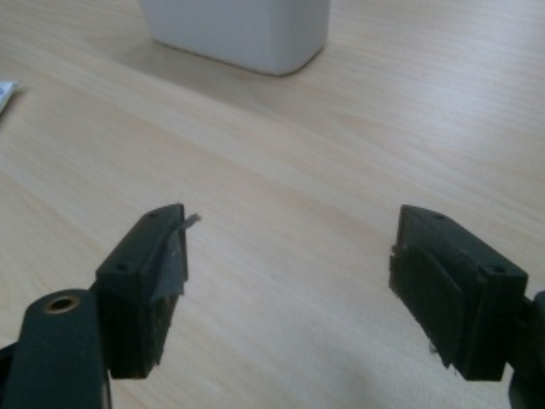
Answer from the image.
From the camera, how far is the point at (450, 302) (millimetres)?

77

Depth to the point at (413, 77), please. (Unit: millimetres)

251

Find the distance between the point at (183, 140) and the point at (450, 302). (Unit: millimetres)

187

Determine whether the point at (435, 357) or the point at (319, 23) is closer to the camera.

point at (435, 357)

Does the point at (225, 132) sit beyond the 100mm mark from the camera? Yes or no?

yes

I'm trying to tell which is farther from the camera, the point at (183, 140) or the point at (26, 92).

point at (26, 92)

